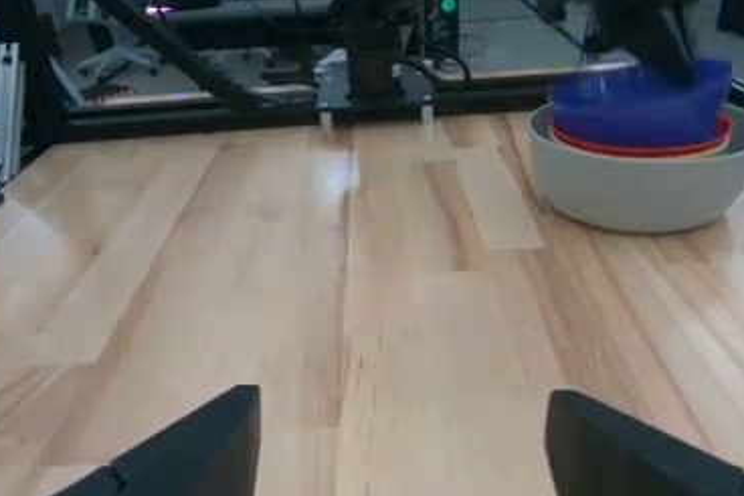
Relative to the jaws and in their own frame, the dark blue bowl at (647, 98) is 181 mm to the right, 29 mm up and 353 mm forward.
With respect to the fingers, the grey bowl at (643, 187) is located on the right.
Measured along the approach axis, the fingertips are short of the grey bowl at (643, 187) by 325 mm.
